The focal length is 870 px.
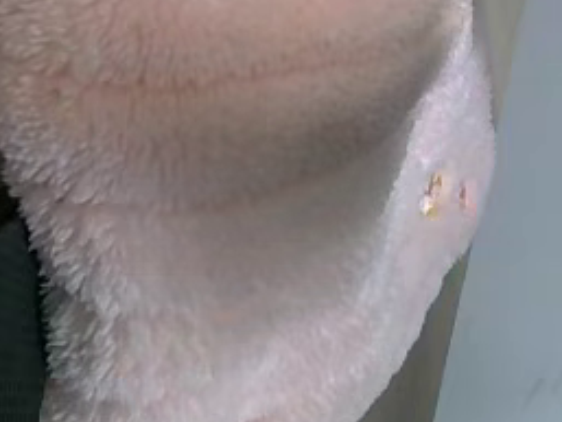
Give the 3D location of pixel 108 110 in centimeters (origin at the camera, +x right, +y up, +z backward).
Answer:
(-1.6, 1.0, -8.0)

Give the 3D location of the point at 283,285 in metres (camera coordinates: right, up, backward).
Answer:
(0.000, -0.009, -0.107)

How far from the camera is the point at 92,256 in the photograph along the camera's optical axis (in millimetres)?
84

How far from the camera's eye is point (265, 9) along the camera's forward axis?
0.087 metres

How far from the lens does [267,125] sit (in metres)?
0.091

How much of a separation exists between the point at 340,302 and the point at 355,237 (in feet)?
0.038

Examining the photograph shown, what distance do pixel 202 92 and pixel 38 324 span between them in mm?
28

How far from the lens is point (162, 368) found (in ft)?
0.307

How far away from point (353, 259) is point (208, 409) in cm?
2.9

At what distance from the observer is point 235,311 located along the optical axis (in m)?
0.101

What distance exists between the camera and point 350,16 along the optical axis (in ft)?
0.316

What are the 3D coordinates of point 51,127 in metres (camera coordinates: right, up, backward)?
(-0.021, 0.008, -0.080)

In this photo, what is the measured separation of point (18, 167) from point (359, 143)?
1.62 inches

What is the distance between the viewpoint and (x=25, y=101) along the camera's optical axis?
7.9 centimetres

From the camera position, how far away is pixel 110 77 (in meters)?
0.079

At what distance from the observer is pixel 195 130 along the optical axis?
85mm
